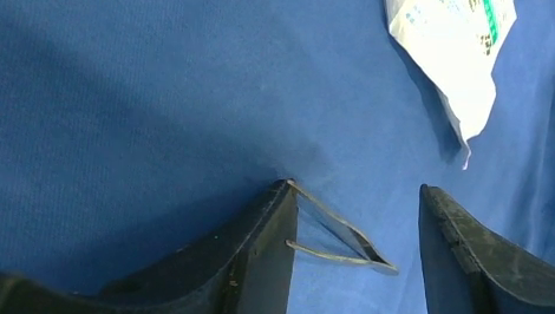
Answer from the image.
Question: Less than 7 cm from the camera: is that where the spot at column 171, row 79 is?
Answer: no

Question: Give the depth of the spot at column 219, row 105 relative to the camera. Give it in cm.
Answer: 12.6 cm

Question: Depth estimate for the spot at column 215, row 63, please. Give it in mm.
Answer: 122 mm

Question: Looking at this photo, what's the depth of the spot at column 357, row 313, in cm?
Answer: 19.6 cm

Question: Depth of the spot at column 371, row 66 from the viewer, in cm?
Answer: 17.1 cm

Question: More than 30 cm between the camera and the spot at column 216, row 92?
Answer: no

